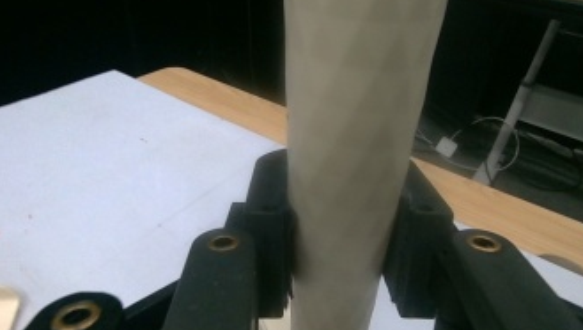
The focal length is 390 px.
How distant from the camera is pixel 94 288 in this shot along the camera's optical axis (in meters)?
0.246

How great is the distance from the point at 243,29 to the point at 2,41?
0.711 m

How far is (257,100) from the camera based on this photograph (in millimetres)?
511

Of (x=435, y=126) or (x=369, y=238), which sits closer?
(x=369, y=238)

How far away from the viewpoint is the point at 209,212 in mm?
310

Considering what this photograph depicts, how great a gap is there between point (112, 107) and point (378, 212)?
1.404 ft

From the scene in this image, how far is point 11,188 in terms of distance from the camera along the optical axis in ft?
1.044

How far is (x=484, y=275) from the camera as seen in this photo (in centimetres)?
6.1

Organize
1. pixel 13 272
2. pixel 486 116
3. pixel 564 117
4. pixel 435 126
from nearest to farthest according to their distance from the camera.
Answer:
pixel 13 272, pixel 564 117, pixel 486 116, pixel 435 126

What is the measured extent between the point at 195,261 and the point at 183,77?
528mm

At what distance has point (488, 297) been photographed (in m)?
0.056

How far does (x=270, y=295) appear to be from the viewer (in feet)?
0.265

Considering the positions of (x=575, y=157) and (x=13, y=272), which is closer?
(x=13, y=272)

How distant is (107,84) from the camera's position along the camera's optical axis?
1.589 feet

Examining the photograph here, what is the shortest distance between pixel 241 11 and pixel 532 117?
111.6 cm

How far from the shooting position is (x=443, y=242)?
0.246 ft

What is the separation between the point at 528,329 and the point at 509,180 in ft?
5.594

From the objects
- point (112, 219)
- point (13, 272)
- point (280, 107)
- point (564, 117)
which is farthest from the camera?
point (564, 117)

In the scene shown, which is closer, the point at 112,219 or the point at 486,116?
the point at 112,219

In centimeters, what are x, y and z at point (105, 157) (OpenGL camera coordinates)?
(-17.2, 0.7, -36.0)

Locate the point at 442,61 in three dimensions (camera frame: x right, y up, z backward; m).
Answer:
(0.639, 0.440, -1.622)

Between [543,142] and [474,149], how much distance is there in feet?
1.097

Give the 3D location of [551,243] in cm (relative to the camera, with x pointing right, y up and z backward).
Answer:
(22.5, -6.8, -32.5)
